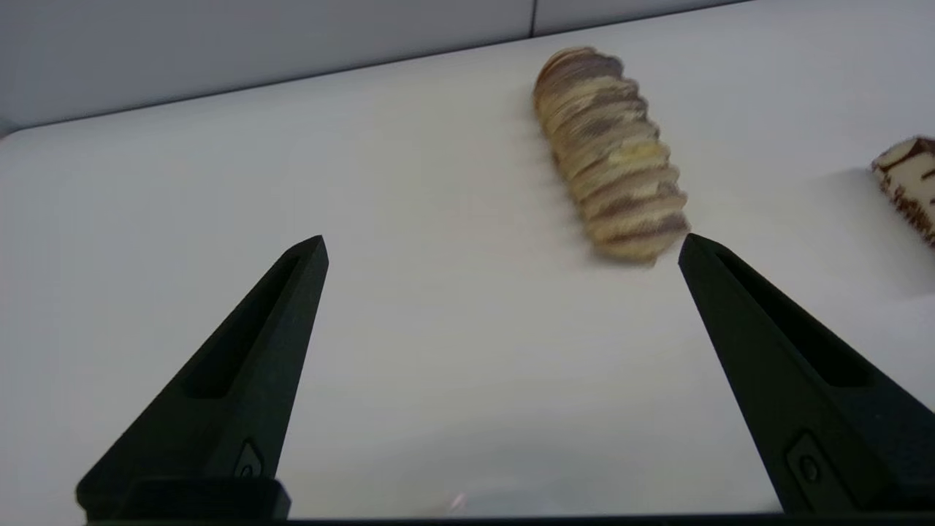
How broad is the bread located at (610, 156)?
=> Approximately 6.7 centimeters.
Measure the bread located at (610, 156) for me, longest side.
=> I'd say 15.1 centimeters.
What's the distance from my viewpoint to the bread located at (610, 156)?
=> About 28.5 centimeters.
